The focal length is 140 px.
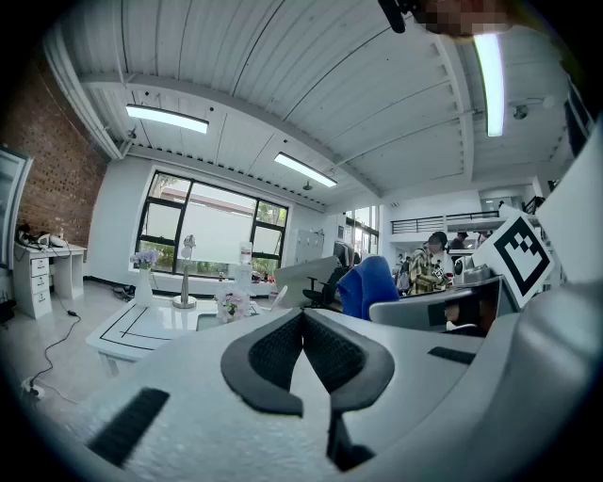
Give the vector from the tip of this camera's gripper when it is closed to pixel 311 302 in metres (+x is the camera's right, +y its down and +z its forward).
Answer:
(0.204, 1.326, 2.827)

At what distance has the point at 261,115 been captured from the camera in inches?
54.57

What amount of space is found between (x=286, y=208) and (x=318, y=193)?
3.502 ft

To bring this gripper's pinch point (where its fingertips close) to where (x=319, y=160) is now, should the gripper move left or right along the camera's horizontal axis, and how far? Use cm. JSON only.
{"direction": "right", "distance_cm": 32.1}

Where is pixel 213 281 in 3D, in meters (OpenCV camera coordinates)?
(-1.932, 0.940, 2.774)

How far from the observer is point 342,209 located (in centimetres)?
402.7

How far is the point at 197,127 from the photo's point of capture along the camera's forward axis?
1.24 m

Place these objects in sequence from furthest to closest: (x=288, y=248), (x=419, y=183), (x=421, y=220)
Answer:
(x=421, y=220)
(x=288, y=248)
(x=419, y=183)

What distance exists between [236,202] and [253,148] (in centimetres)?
160.7

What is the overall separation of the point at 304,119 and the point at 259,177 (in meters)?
1.97

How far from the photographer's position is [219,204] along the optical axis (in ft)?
10.31

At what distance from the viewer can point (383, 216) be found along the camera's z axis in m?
6.75

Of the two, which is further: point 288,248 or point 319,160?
point 288,248

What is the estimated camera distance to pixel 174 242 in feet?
8.23

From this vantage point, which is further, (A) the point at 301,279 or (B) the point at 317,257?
(B) the point at 317,257

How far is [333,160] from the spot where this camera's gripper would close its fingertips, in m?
2.45

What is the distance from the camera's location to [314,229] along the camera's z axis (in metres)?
3.86

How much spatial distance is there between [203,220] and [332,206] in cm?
359.8

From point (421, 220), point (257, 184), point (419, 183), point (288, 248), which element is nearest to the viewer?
point (419, 183)

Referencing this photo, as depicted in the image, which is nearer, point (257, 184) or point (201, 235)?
point (201, 235)

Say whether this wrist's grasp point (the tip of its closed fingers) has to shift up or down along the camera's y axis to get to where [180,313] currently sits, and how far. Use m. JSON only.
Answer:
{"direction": "down", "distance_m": 0.342}

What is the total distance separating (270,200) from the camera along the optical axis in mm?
3823

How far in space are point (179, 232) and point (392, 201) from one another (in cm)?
486.9

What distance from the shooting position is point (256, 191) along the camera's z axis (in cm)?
339.4

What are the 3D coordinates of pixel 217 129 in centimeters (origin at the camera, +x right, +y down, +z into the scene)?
(-131.3, -171.3, 170.2)

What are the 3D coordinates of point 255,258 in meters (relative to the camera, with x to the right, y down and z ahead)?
(-1.220, 0.514, 3.684)

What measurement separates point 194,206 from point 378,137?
3.79m
